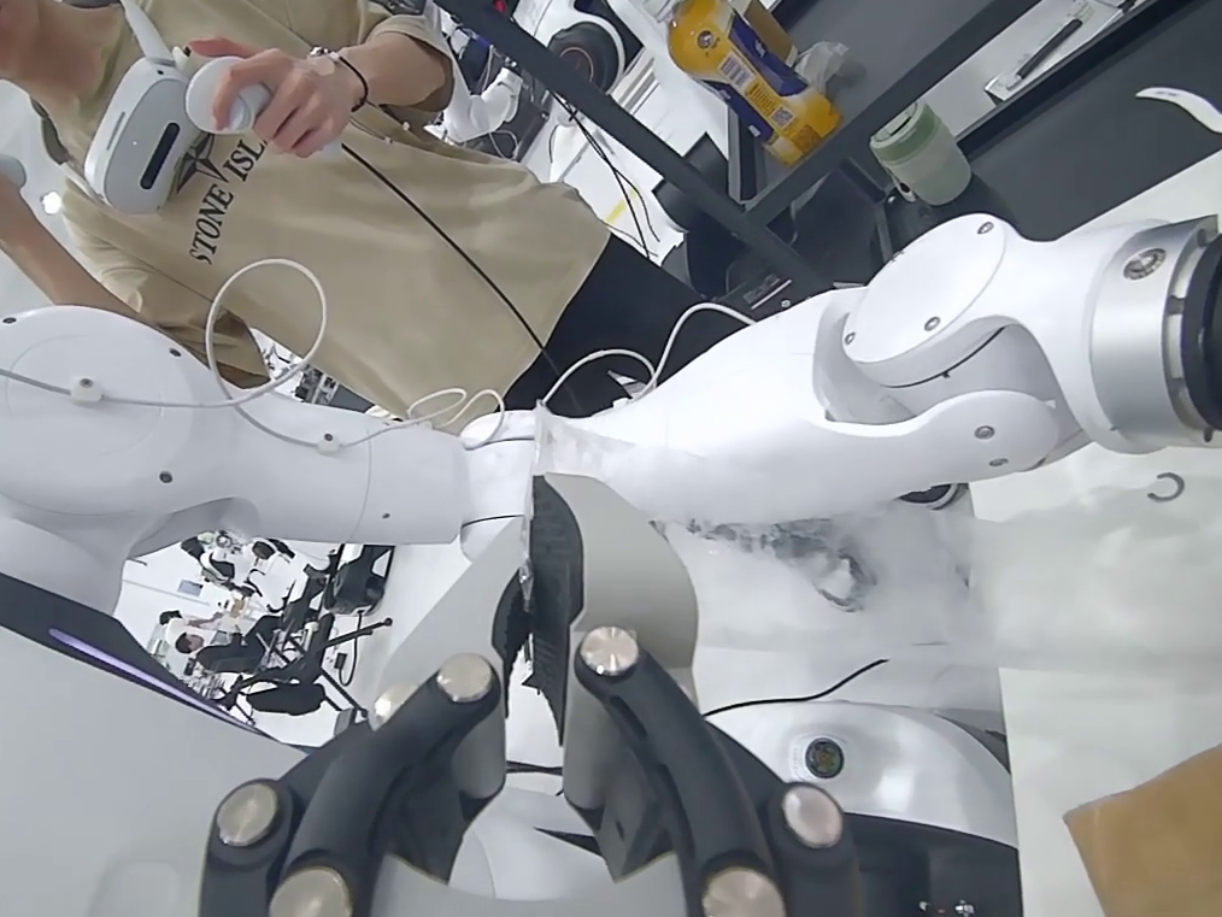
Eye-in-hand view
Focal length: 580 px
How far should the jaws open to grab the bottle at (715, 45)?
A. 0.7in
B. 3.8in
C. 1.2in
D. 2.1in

D

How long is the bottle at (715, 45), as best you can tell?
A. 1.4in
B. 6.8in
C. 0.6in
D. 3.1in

B

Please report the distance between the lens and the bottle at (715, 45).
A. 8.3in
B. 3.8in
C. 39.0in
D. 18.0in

D

